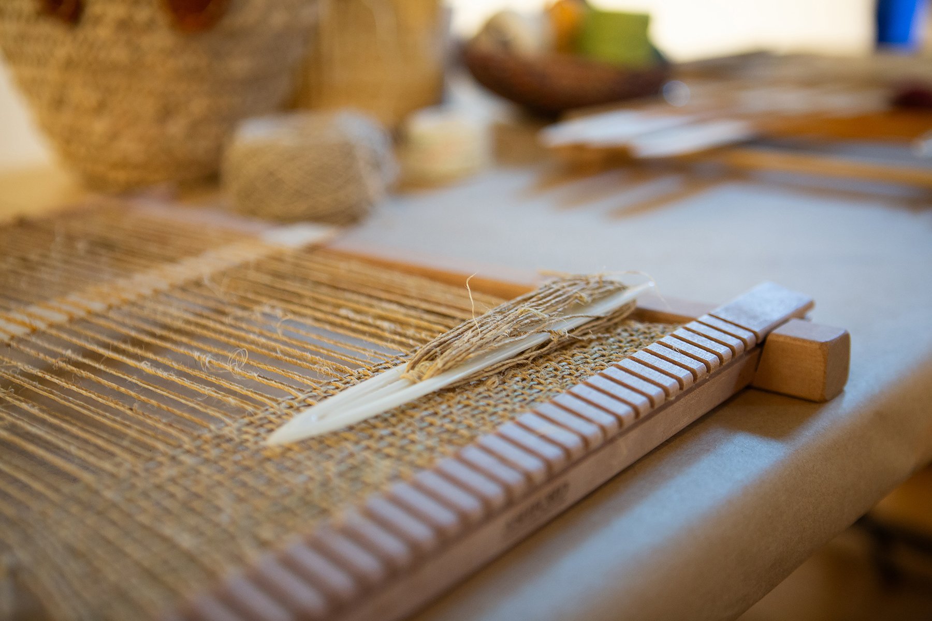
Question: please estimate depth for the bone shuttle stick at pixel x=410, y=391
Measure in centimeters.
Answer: 55.8 centimeters.

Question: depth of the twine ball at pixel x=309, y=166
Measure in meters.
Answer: 0.863 meters.

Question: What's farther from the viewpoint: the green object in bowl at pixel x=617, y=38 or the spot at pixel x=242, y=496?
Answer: The green object in bowl at pixel x=617, y=38.

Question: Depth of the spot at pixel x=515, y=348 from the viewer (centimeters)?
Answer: 59.2 centimeters.

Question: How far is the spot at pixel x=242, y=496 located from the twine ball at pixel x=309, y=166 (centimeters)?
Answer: 39.4 centimeters.

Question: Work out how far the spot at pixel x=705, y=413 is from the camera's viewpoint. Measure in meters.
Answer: 0.598 meters.

